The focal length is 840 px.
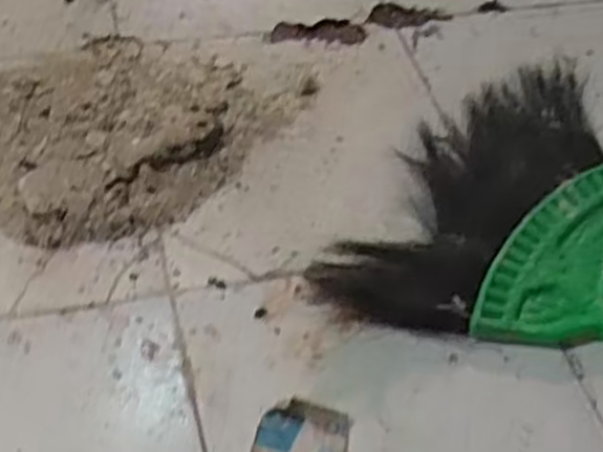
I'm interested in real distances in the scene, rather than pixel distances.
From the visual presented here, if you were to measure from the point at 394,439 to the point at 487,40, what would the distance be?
1.568 ft

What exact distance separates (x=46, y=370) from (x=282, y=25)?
473mm

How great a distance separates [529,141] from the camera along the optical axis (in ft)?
2.659

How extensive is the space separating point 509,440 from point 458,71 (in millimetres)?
387

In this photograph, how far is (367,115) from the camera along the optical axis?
829 millimetres

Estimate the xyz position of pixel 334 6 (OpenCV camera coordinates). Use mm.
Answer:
(36, -245, 936)

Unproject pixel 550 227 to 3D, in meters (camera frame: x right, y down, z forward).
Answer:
(0.213, 0.000, 0.770)

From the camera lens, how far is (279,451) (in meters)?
0.618

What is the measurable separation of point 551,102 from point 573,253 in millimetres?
179

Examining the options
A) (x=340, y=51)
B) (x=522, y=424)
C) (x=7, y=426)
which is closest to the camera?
(x=7, y=426)

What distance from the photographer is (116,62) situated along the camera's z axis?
0.832 m

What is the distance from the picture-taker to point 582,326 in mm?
714

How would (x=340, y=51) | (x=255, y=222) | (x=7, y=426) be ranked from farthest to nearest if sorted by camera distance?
(x=340, y=51) → (x=255, y=222) → (x=7, y=426)

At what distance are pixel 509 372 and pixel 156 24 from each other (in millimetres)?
483

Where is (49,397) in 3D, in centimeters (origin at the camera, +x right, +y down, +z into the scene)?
(-18.7, 12.8, 61.2)

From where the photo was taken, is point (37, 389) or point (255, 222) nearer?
point (37, 389)

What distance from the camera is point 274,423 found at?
62.8 cm

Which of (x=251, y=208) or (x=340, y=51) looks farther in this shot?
(x=340, y=51)

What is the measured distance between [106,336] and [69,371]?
39 mm

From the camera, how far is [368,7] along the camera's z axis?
3.097 feet

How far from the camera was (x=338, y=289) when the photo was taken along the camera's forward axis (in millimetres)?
688

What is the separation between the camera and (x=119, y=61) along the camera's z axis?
0.836m

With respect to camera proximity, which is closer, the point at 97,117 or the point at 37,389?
the point at 37,389
